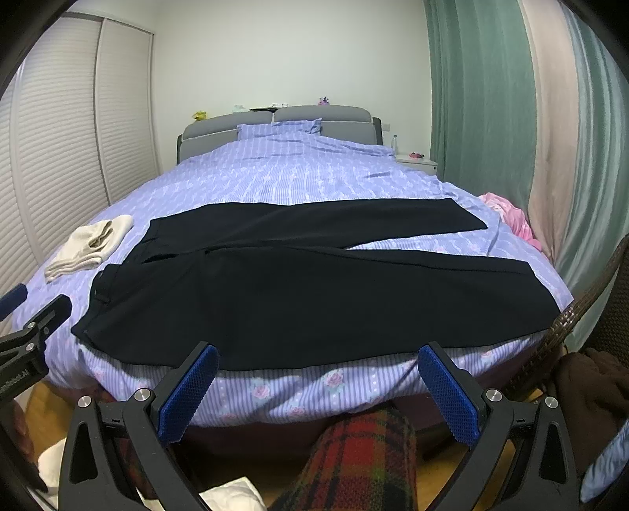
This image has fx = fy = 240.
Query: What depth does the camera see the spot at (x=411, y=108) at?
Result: Estimated at 192 centimeters.
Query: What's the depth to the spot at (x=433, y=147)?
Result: Maybe 205 centimeters.
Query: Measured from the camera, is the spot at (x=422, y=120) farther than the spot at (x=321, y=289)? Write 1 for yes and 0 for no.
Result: 1
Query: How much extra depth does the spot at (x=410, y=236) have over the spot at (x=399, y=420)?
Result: It's 23 centimeters farther away.
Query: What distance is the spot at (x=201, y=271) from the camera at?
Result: Close to 36 centimeters.
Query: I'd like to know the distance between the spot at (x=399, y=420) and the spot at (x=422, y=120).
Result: roughly 262 centimeters
